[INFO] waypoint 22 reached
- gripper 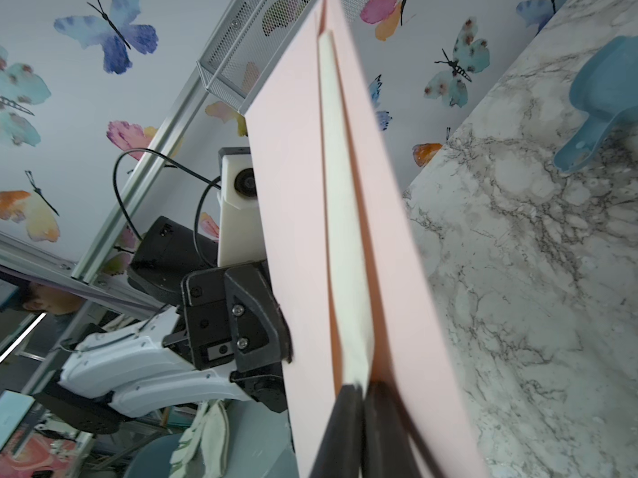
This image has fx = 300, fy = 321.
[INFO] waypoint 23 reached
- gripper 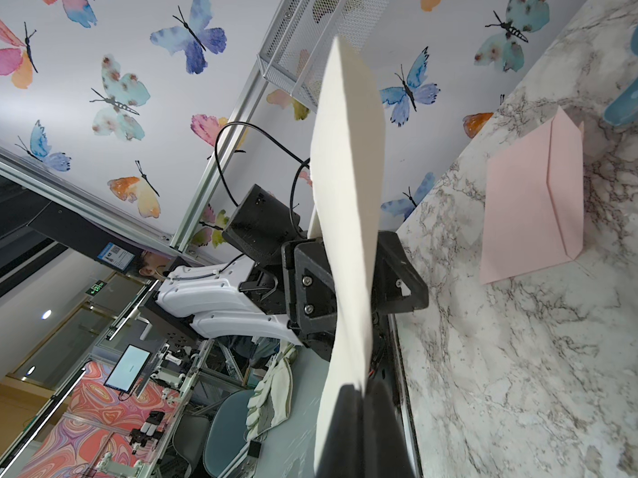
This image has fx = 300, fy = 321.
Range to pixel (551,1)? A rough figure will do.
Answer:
48 cm
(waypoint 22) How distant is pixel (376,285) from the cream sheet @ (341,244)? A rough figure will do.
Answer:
2 cm
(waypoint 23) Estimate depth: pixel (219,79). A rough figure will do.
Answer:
62 cm
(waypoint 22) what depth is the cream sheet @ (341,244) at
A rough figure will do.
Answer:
9 cm
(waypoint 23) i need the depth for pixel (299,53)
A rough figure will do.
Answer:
57 cm
